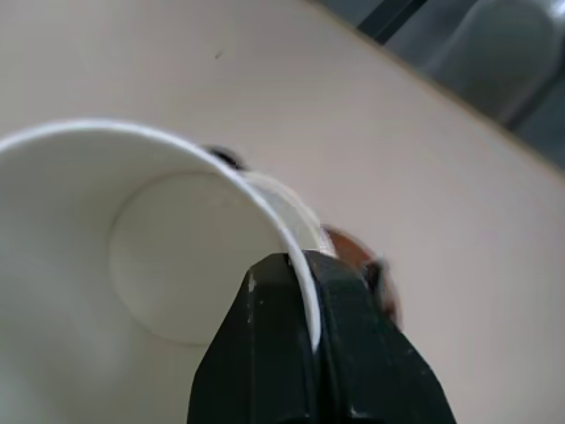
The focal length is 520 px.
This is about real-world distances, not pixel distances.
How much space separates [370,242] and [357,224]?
0.01 metres

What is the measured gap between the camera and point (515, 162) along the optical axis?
0.896 ft

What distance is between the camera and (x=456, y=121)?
0.28m

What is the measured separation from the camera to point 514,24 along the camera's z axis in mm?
423

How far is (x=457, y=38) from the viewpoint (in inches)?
18.89

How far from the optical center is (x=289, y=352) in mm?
64

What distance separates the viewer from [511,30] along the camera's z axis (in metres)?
0.43

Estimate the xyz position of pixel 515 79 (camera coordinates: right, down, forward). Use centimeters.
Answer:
(19.2, -11.0, 44.9)

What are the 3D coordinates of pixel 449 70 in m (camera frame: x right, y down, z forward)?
(0.152, -0.129, 0.492)

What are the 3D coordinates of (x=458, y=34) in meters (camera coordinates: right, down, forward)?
(0.156, -0.158, 0.480)

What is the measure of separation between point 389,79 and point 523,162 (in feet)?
0.28

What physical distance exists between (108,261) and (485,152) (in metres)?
0.21

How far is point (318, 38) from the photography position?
12.46 inches

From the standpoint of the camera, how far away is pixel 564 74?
0.44 meters

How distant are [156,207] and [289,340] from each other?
0.08 meters

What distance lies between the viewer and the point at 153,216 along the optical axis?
0.448 ft

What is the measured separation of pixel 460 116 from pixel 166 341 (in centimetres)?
20.9
